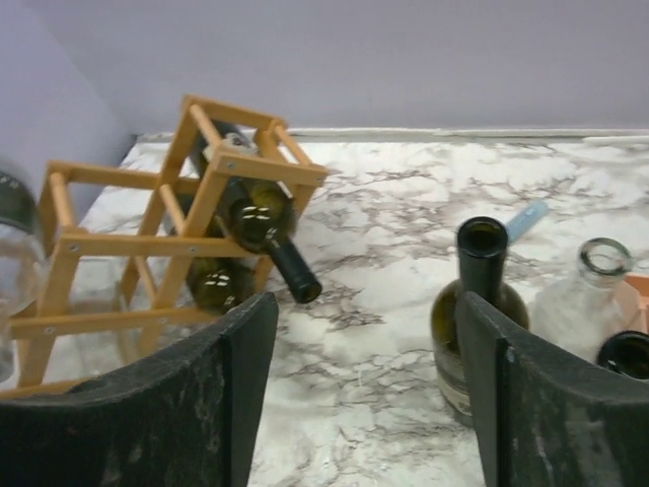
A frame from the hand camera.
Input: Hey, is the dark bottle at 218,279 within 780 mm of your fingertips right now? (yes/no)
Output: yes
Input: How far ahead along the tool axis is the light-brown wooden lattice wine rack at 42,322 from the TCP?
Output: 12.6 cm more.
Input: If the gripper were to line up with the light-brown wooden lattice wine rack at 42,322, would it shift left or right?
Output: Left for the light-brown wooden lattice wine rack at 42,322.
